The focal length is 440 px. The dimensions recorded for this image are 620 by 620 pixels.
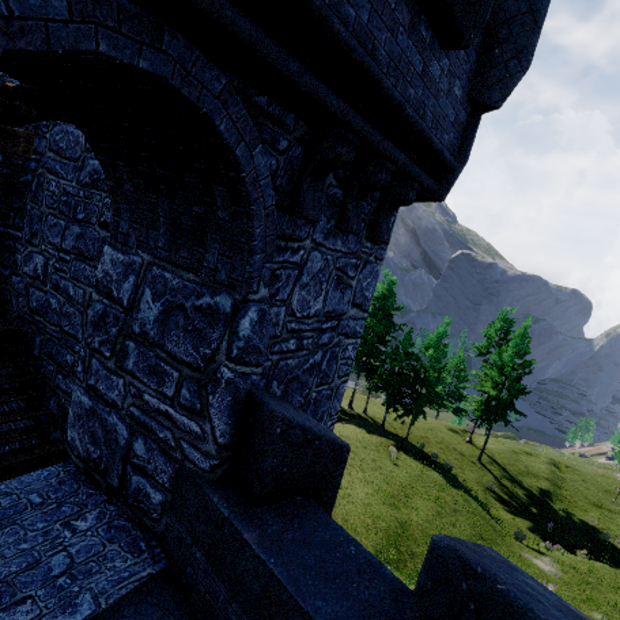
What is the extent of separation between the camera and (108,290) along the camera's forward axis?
4817 mm

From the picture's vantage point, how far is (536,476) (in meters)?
41.6

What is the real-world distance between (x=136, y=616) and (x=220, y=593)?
0.75 meters

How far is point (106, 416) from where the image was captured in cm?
485

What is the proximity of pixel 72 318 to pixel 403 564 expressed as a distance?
19.7 metres

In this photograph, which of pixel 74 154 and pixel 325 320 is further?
pixel 74 154

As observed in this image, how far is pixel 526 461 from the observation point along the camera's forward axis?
1749 inches

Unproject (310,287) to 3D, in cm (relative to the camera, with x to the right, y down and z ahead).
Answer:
(-1, -26, 494)

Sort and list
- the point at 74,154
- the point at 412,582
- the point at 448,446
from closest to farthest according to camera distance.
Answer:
the point at 74,154 → the point at 412,582 → the point at 448,446

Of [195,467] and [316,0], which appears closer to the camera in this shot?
[316,0]

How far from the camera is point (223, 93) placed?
2.84 metres

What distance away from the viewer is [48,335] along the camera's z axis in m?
8.30

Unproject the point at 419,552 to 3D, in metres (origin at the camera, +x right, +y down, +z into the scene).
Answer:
(5.19, 11.71, 22.36)

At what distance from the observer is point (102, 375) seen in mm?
4884

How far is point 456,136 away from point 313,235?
2886mm

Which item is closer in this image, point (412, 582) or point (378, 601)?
point (378, 601)

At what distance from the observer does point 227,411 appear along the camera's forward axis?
4.04m

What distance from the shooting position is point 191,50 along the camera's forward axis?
2517mm

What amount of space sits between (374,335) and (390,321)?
8.46ft

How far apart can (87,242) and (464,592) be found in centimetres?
757

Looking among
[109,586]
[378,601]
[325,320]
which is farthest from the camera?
[325,320]

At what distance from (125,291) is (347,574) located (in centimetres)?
343

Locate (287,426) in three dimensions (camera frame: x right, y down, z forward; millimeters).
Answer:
(-213, 1017, 3895)
